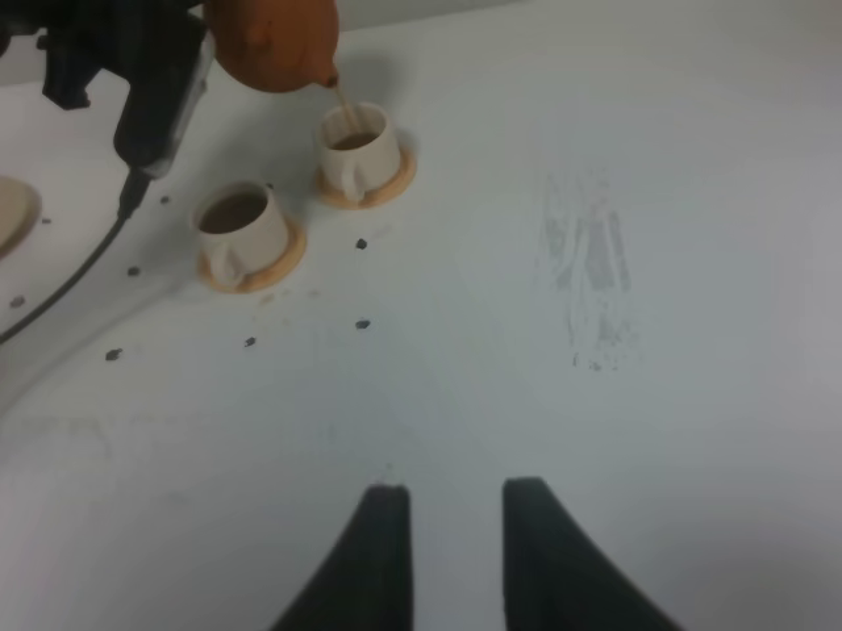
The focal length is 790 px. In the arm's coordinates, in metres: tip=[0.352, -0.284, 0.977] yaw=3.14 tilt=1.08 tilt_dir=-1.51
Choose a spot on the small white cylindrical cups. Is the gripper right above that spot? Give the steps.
Small white cylindrical cups: pixel (358, 150)
Going straight down, the gripper lands: below the image
Error right in the image ≈ -0.068 m
Error up in the image ≈ 0.369 m
Image right, in the arm's axes = (cos(yaw), sin(yaw)) = (cos(3.14), sin(3.14)) = (-1.000, 0.002)
Image up, in the arm's axes = (-sin(yaw), cos(yaw)) = (-0.002, -1.000)
Move = error right · image right + error up · image up = -0.068 · (-1.000, 0.002) + 0.369 · (-0.002, -1.000) = (0.067, -0.369) m
Goal = tip + move = (0.352, -0.284) + (0.067, -0.369) = (0.419, -0.653) m
Length of the move = √(0.067² + (-0.369)²) = 0.375 m
Lined up (within 0.02 m)? 0.375 ≥ 0.02, so no
